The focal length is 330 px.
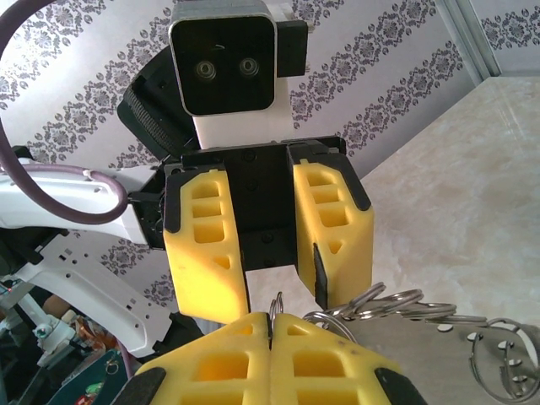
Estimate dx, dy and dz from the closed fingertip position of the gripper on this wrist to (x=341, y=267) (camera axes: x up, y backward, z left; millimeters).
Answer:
(16, -14, -22)

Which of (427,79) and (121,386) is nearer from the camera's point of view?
(121,386)

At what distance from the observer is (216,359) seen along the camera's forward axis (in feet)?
0.235

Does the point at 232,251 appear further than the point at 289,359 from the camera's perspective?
Yes

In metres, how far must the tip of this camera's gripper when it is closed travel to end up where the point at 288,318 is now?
0.011

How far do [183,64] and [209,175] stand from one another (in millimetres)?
47

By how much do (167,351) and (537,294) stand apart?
44.7 cm

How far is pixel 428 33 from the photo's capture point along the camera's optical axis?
690 millimetres

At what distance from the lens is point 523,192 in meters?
0.425

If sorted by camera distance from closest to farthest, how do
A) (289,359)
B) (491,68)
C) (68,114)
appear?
(289,359), (68,114), (491,68)

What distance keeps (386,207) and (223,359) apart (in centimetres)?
57.0

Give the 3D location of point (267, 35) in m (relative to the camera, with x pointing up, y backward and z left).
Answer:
(0.070, -0.136, 0.001)

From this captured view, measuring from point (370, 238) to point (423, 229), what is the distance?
1.380ft

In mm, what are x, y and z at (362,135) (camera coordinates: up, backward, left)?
(160, -753, -209)

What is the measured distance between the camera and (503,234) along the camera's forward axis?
40.0cm

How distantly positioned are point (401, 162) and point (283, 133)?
56.7 cm

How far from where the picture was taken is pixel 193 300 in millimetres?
118

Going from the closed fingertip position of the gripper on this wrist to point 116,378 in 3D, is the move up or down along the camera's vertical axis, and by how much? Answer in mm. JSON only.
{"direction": "down", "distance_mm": 314}

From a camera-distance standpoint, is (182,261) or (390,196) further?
(390,196)

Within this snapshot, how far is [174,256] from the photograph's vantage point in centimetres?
11.6

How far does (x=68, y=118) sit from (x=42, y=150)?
9.1 cm

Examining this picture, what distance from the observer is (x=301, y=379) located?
60 millimetres

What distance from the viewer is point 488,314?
0.343 m

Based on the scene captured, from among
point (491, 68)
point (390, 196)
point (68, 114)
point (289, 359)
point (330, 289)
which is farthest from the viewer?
point (491, 68)

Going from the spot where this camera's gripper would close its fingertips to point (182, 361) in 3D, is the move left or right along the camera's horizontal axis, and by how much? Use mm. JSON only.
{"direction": "left", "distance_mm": 18}

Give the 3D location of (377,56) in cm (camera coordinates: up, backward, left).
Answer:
(31.6, -69.6, -22.7)

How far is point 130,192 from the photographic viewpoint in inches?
11.24
